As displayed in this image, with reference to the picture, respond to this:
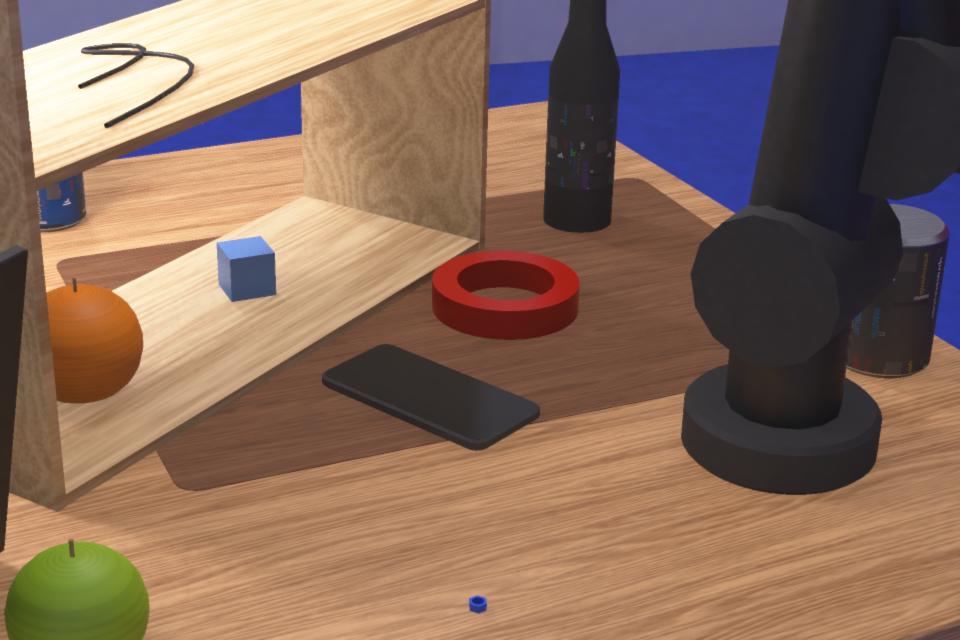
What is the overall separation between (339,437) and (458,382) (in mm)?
104

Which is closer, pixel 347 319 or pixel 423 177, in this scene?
pixel 347 319

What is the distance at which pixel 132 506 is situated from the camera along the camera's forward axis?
1047mm

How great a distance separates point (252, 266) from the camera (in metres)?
1.294

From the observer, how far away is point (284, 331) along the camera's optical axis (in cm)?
125.5

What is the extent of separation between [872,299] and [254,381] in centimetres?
42.7

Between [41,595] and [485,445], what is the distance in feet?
1.144

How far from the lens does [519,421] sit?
1.140 meters

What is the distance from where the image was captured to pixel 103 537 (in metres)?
1.015

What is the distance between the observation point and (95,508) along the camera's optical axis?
3.426 ft

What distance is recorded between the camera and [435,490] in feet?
3.519

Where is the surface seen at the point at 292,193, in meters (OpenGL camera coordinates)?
(-0.170, 0.115, -1.532)

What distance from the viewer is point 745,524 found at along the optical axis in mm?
1045

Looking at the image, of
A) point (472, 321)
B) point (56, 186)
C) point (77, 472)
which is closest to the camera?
point (77, 472)

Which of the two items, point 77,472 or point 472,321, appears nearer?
point 77,472

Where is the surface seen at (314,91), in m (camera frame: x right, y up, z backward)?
(-0.143, 0.197, -1.455)

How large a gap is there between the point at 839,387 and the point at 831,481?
61 millimetres

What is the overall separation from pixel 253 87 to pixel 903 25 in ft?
1.367

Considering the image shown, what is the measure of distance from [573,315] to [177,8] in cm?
38.1

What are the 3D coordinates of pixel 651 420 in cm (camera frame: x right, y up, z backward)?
(11.8, -6.9, -116.2)

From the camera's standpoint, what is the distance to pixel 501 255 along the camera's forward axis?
135.2 cm

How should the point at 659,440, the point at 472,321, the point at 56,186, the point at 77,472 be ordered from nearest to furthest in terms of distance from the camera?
the point at 77,472
the point at 659,440
the point at 472,321
the point at 56,186
